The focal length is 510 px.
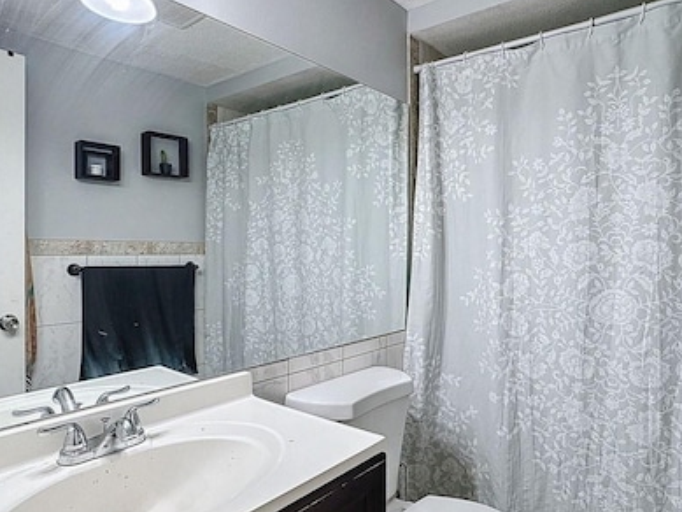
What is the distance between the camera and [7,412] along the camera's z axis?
3.65 feet

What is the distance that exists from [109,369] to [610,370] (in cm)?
148

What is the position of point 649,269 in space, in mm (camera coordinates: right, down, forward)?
(976, 41, 1523)

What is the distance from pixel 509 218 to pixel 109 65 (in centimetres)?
134

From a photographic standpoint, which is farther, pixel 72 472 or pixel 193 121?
pixel 193 121

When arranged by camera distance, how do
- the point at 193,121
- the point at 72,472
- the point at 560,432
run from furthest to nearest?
the point at 560,432 > the point at 193,121 > the point at 72,472

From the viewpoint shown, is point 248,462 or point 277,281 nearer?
point 248,462

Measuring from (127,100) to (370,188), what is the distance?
3.15 ft

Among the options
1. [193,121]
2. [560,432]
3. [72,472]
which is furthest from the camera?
[560,432]

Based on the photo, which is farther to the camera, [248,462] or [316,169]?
[316,169]

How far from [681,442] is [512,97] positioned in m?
1.28

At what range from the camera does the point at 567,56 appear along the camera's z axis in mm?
1687

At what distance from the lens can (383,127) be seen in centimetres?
200

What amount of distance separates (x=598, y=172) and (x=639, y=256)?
0.31m

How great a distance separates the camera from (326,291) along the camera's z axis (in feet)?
6.10

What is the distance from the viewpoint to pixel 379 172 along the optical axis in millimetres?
2018

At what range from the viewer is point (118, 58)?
1.28m

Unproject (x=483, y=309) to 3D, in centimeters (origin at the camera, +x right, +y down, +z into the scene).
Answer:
(54, 20, 189)

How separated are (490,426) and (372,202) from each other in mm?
966

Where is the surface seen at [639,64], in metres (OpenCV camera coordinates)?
(0.96, -0.62, 1.54)

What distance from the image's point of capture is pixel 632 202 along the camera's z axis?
156 cm

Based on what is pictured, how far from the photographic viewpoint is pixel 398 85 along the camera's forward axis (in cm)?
203

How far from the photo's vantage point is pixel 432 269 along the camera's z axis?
6.55 feet
